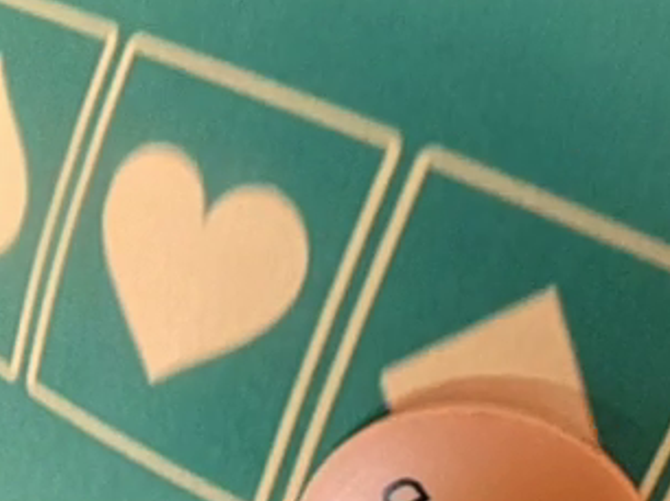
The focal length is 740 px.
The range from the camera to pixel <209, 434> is 101 millimetres.
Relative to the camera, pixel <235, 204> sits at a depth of 97 millimetres.
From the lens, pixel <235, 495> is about 100 millimetres away.
